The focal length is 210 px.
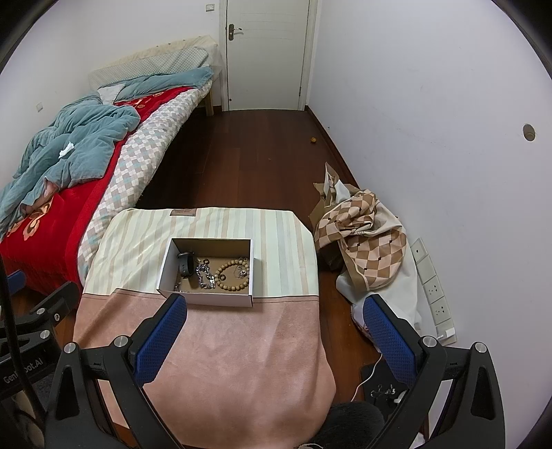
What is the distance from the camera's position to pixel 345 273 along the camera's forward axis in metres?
0.85

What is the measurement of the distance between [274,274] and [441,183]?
0.66 metres

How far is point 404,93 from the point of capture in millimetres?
641

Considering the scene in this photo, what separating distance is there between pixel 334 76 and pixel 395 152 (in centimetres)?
99.7

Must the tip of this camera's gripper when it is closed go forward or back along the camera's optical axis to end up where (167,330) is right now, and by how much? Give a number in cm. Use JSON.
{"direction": "back", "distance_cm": 4.7}

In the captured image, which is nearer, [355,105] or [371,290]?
[371,290]

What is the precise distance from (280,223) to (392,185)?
68.6 centimetres

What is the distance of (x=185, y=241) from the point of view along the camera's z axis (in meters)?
0.42

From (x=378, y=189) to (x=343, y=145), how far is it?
554mm

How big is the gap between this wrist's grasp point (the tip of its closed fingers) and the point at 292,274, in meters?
0.34

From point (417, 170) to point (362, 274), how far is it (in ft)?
1.58

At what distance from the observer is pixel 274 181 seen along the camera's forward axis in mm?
1333

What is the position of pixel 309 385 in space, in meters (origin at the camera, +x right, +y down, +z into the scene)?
(0.066, 0.281, 0.321)

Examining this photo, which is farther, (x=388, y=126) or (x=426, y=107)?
(x=388, y=126)

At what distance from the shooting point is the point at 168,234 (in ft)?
1.62

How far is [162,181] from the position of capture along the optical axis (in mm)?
1288

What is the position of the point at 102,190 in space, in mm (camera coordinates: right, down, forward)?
(-591, -152, 542)

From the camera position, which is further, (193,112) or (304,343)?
(193,112)

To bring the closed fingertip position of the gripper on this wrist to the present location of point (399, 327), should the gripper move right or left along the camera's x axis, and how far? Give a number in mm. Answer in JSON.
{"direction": "right", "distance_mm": 52}

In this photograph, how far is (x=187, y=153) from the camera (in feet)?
4.95

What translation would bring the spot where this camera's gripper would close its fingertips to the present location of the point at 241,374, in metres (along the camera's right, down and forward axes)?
(-0.061, 0.220, 0.198)

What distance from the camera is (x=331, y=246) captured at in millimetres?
857

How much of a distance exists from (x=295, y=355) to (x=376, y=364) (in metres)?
0.56

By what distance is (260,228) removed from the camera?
52.6cm

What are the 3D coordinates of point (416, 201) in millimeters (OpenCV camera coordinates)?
(581, -136, 725)

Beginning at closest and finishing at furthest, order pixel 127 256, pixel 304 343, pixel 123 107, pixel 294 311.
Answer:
pixel 304 343 < pixel 294 311 < pixel 127 256 < pixel 123 107

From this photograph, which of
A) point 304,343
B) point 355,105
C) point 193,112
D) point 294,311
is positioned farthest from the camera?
point 193,112
